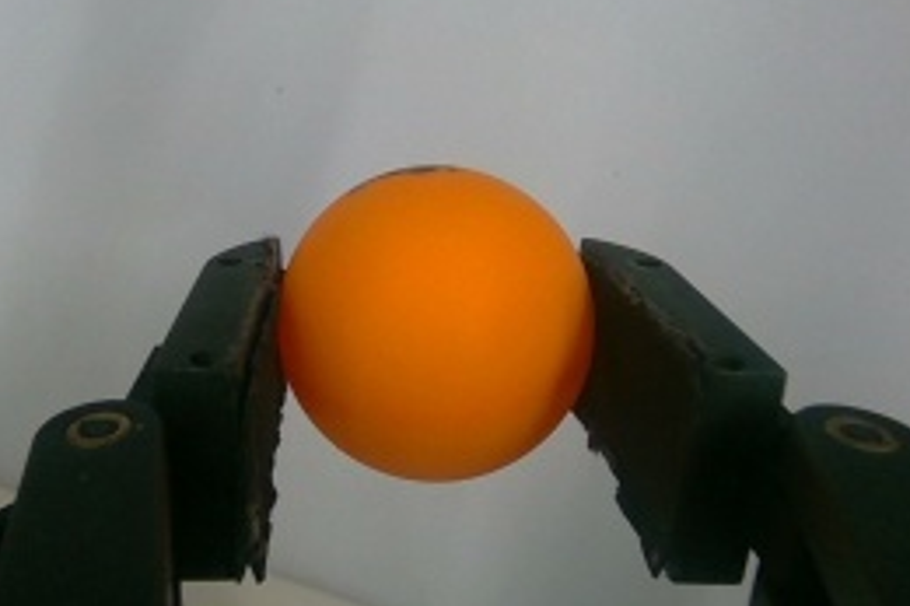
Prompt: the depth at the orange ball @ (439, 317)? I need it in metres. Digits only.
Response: 0.077

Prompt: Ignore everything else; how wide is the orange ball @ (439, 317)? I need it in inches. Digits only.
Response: 1.4

